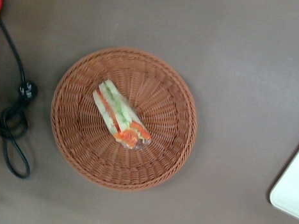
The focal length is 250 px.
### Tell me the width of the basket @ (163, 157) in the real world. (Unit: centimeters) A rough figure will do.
30 cm.

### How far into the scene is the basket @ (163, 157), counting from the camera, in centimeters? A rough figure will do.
56 cm.

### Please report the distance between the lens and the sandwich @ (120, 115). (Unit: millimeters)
452 mm.

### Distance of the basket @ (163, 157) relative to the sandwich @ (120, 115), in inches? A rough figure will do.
6 in.

